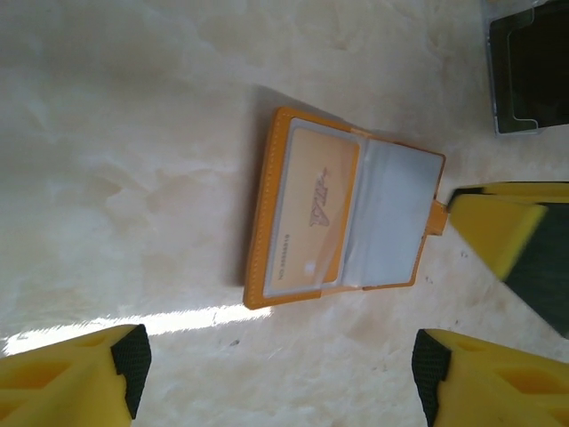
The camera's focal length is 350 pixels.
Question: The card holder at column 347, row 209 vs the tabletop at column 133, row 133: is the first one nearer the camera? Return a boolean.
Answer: False

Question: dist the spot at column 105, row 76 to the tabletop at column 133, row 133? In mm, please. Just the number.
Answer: 24

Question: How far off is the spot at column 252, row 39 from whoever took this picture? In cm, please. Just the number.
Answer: 16.8

